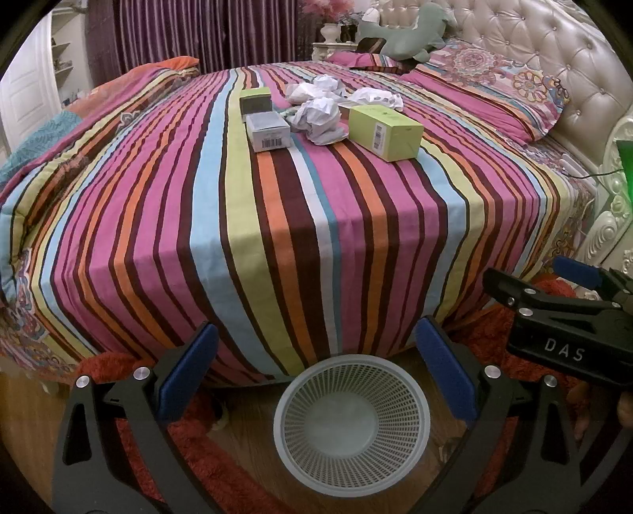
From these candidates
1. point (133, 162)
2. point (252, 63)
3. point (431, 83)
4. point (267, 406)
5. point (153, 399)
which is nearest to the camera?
point (153, 399)

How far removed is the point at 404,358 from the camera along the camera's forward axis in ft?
1.939

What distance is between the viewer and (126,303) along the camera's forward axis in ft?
0.649

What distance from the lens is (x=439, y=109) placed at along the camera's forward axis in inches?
18.92

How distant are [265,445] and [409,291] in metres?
0.484

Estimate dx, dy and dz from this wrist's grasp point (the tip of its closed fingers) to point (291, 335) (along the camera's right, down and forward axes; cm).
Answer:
(-3.1, 6.3, 16.3)

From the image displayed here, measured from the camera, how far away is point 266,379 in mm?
389

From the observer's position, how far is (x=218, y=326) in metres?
0.249

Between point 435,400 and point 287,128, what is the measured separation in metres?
0.682

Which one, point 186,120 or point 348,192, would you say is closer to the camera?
point 348,192

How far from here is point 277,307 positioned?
9.97 inches

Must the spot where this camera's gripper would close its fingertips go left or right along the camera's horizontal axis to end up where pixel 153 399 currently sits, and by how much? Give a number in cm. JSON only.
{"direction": "left", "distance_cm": 5.2}

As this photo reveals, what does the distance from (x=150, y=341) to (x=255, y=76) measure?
3.070 ft

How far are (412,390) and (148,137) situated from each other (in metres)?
0.675

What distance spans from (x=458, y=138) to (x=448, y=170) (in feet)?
0.519

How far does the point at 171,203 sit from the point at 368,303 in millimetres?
253

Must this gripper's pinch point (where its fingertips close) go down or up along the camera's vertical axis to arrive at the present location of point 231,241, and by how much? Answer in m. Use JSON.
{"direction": "up", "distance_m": 0.049}

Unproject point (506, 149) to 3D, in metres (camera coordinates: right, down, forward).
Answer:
(0.409, -0.233, 0.366)

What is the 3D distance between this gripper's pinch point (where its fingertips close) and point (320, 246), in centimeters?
10.0

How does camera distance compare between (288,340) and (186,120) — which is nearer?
(288,340)

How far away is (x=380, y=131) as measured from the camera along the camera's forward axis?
24.2 centimetres

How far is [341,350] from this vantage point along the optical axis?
353 millimetres

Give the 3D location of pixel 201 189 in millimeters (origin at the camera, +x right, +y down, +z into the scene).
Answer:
(-122, -72, 232)

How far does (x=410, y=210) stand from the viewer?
22.8 centimetres

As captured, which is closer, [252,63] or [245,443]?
[245,443]

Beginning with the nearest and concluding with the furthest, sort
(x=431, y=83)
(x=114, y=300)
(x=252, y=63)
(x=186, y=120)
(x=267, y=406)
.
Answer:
(x=114, y=300) < (x=186, y=120) < (x=267, y=406) < (x=431, y=83) < (x=252, y=63)

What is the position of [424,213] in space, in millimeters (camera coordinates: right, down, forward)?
(111, -46, 231)
